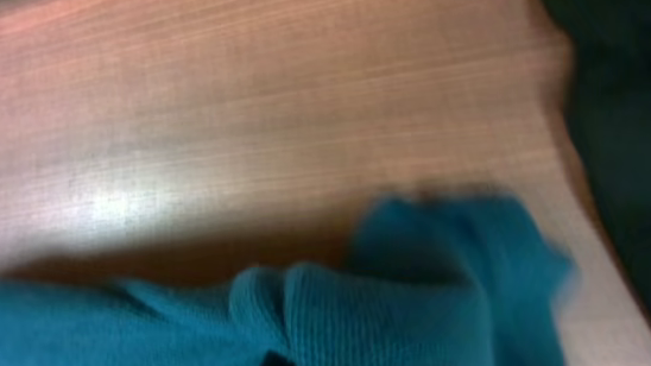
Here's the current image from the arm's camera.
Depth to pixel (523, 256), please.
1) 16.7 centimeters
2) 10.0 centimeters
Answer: 1) 16.7 centimeters
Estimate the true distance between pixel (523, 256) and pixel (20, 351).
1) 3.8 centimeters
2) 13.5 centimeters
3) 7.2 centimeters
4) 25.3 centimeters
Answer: 4) 25.3 centimeters
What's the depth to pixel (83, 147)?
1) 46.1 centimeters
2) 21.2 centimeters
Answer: 2) 21.2 centimeters
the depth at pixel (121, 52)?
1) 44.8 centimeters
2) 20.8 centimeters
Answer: 2) 20.8 centimeters
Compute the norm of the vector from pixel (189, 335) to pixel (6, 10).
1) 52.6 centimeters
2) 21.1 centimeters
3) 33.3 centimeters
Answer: 2) 21.1 centimeters
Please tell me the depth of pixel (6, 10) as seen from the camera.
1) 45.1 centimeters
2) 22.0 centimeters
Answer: 2) 22.0 centimeters
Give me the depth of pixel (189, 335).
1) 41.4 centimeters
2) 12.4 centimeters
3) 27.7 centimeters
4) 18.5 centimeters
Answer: 4) 18.5 centimeters
